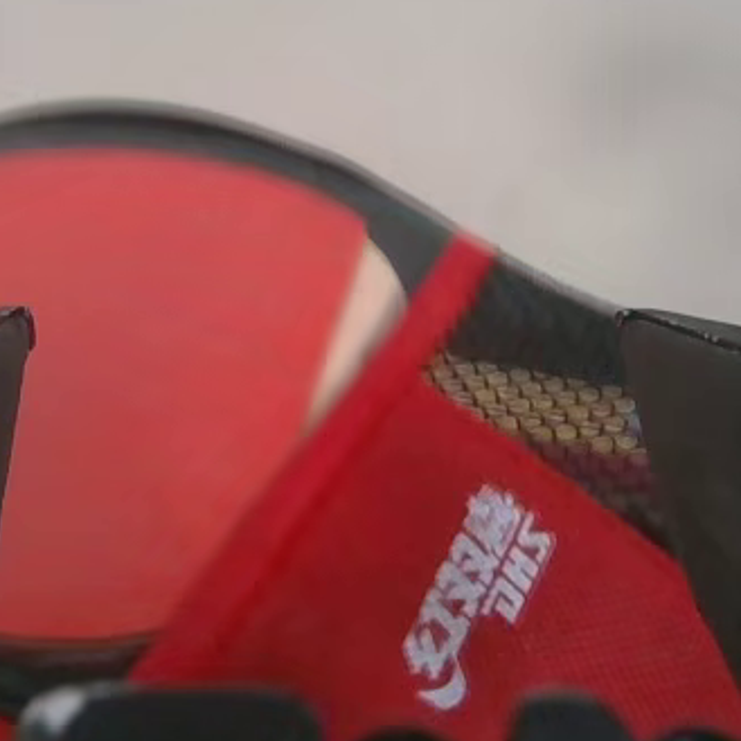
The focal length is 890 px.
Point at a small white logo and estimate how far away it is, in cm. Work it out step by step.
Position in the image: (496, 559)
Edge pixels: (430, 702), (520, 505)
Apparent size = √((520 - 430)² + (702 - 505)²) = 217 px
Real size ≈ 3.7 cm
Distance from the camera = focal length · real size / apparent size = 890 · 3.7 / 217 = 15.2 cm
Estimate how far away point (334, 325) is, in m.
0.20
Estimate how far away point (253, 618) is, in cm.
14.4
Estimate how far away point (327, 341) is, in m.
0.20
